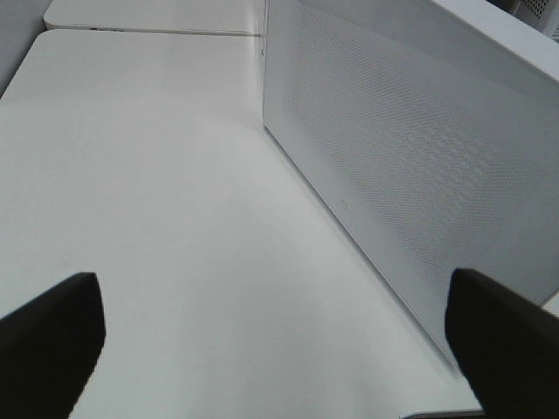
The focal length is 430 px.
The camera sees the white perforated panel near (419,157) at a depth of 310 millimetres.
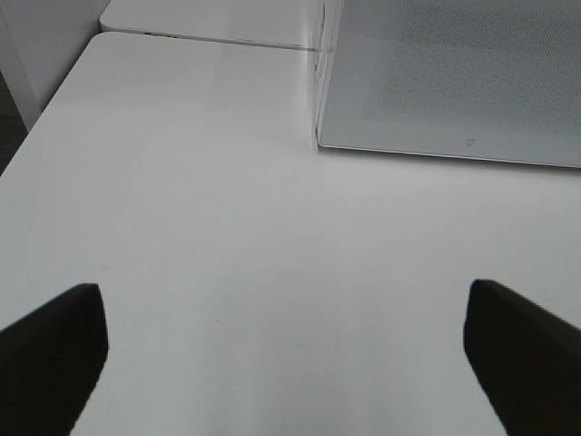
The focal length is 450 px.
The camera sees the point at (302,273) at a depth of 417 millimetres.
